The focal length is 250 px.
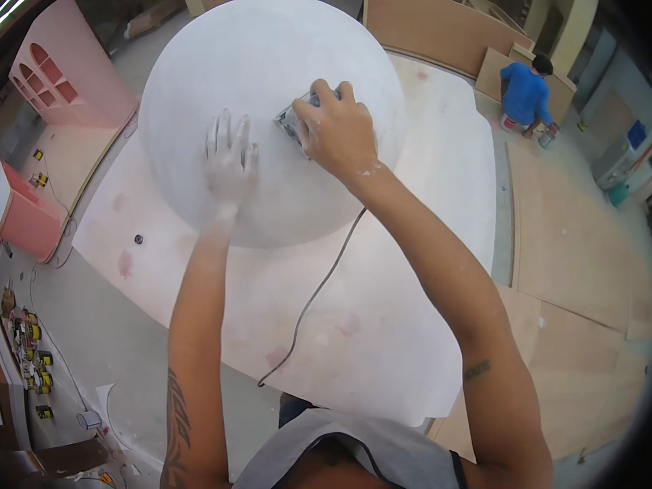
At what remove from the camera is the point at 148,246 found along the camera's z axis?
682 mm

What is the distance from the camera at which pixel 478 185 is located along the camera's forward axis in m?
0.916

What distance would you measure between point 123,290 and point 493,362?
38.76 inches

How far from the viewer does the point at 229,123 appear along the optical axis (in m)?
0.375

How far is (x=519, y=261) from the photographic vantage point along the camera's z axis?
1.455 meters

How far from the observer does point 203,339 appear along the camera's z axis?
275mm

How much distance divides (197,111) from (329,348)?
0.617 metres

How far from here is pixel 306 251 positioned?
0.624 m

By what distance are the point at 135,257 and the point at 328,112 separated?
787 mm

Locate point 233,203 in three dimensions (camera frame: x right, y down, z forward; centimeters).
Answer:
(-16.2, -7.1, 41.6)

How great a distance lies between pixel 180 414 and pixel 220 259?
0.794 ft

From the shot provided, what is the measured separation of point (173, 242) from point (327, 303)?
51.8cm

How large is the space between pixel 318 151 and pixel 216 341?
0.289m

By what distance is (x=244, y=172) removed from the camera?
40.4 centimetres

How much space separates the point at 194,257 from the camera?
0.339 metres

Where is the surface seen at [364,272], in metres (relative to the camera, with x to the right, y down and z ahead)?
(0.098, 0.071, 0.630)

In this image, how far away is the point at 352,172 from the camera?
301mm

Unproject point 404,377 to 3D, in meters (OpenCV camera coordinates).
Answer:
(0.220, 0.363, 0.592)
